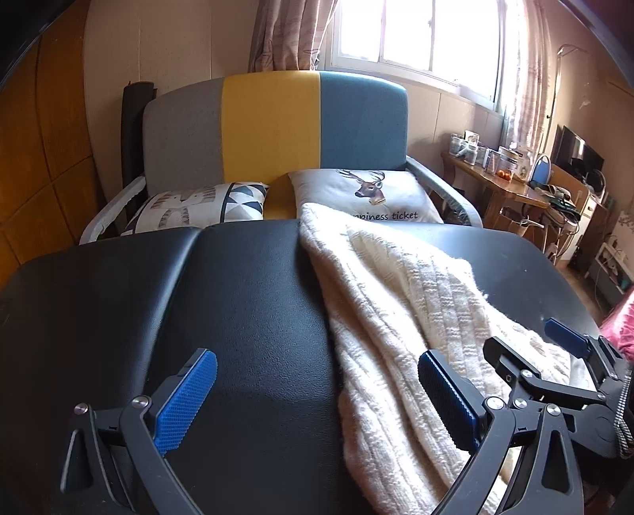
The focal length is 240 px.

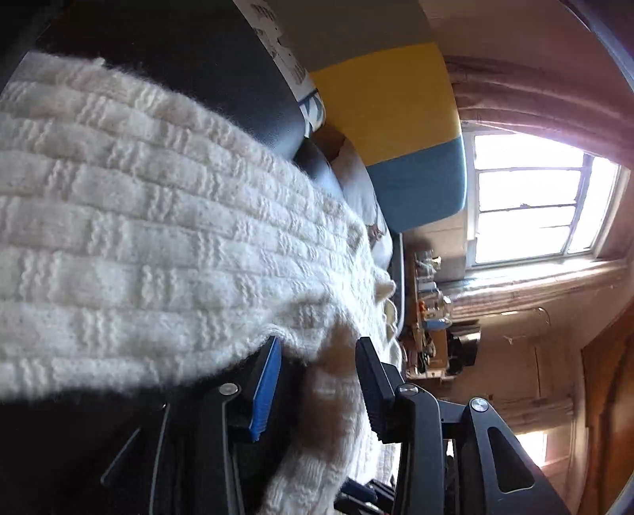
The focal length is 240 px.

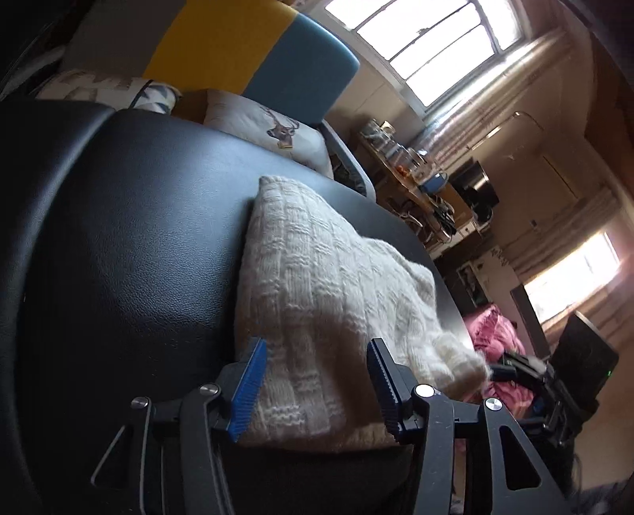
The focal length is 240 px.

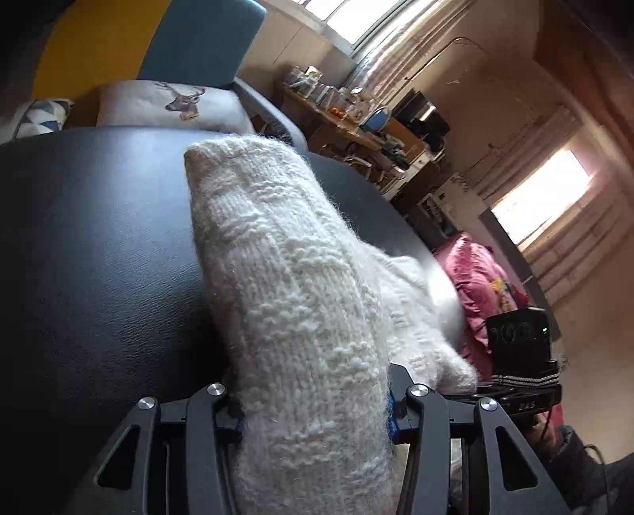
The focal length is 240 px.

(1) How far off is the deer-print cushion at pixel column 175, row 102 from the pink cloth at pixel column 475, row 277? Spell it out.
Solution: one hundred twenty-six centimetres
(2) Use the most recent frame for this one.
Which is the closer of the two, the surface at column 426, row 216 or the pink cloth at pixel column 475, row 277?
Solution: the pink cloth at pixel column 475, row 277
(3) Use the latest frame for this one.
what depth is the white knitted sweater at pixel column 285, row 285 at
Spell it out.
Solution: eight centimetres
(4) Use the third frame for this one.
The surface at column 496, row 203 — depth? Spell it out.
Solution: two hundred ten centimetres
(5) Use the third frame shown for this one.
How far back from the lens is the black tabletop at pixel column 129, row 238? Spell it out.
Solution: seventeen centimetres
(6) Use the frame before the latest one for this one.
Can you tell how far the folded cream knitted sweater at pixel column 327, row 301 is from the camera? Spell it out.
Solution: fourteen centimetres
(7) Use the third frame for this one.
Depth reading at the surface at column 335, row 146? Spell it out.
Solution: eighty-five centimetres
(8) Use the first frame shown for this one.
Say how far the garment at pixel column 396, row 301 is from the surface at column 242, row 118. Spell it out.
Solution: eighty-seven centimetres
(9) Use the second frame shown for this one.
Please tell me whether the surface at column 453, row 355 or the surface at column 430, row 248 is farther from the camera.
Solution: the surface at column 453, row 355
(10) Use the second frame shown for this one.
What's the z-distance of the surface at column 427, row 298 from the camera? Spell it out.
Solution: one hundred thirty-seven centimetres
